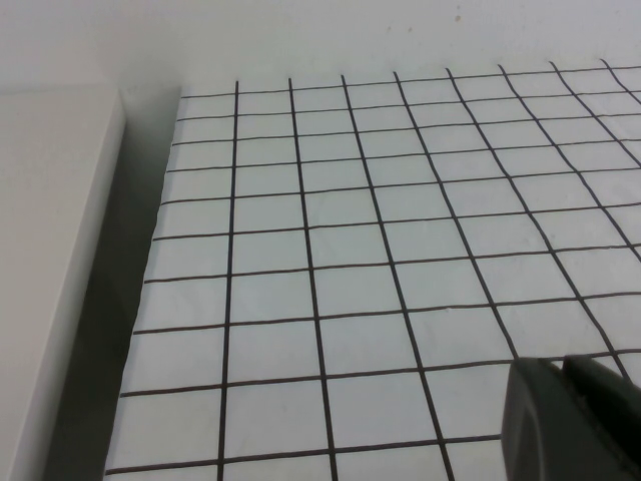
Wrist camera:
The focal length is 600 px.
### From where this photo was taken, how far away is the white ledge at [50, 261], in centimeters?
39.1 cm

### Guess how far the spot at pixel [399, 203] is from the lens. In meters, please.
0.429 m

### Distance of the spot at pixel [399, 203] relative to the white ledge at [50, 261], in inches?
9.3 in

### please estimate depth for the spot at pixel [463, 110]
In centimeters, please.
53.0 cm

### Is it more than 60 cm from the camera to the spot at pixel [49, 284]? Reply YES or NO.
NO

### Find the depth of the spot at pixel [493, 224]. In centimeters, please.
40.7 cm

